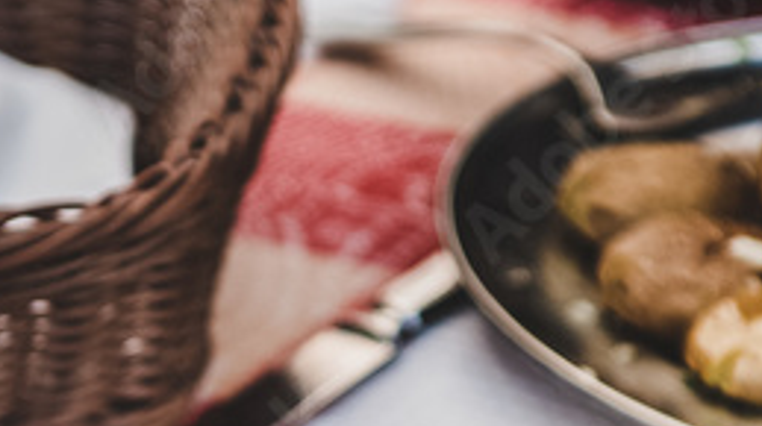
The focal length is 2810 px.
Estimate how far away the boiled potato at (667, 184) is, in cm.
135.4
